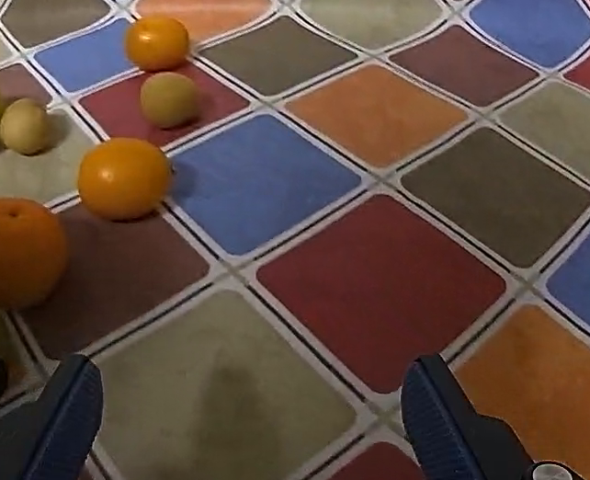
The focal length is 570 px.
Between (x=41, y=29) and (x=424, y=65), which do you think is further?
(x=41, y=29)

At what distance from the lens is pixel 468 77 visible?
30.0 cm

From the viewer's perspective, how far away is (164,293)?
0.657 ft

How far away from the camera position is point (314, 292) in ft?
0.661

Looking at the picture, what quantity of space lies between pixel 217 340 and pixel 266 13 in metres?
0.238

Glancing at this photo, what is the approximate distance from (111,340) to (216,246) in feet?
0.180

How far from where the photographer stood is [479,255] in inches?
8.41

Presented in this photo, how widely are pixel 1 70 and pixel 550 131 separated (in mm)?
322

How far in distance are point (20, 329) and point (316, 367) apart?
106 millimetres

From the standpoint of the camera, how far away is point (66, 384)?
0.328 ft

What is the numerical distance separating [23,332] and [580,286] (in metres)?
0.211

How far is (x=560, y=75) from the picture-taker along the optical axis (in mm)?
307

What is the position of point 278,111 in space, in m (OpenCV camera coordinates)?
(-0.008, -0.063, 0.275)

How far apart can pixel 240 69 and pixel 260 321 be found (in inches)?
6.47

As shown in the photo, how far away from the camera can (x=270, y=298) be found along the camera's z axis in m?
0.200

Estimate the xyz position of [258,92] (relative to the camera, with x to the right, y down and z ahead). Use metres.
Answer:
(-0.018, -0.076, 0.286)

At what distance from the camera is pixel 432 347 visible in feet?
0.612

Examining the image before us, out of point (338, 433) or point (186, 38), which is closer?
point (338, 433)

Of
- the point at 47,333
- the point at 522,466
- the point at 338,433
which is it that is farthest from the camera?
the point at 47,333

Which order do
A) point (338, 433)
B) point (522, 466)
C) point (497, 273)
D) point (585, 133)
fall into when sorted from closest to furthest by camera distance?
point (522, 466) → point (338, 433) → point (497, 273) → point (585, 133)

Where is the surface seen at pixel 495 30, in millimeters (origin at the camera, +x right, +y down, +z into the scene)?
(132, -132, 332)

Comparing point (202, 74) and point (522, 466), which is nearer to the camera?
point (522, 466)

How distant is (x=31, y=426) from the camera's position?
0.284 feet
